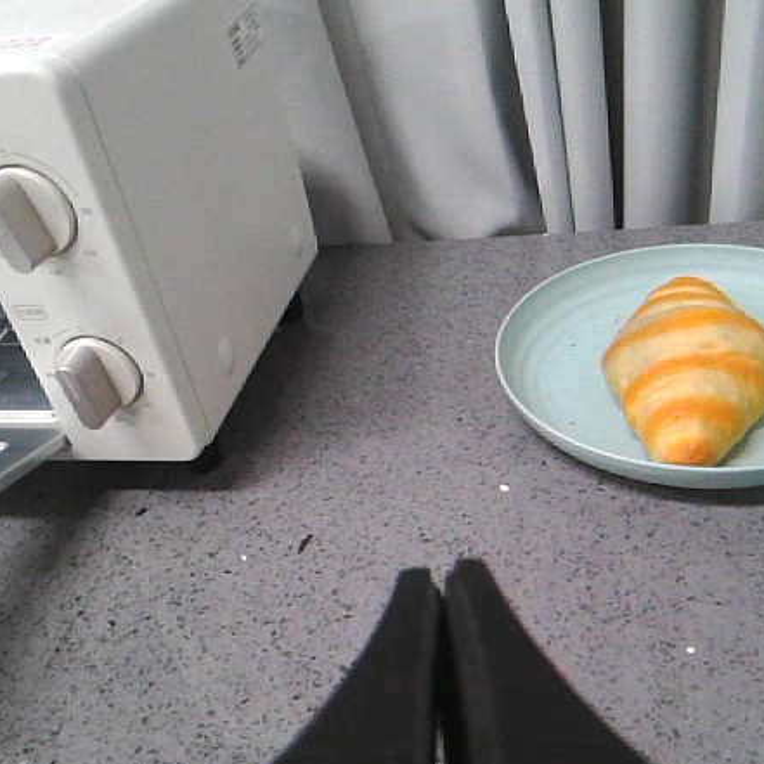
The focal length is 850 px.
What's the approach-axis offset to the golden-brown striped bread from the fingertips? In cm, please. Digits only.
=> 25.8
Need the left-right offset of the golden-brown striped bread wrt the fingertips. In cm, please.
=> 11.4 to the right
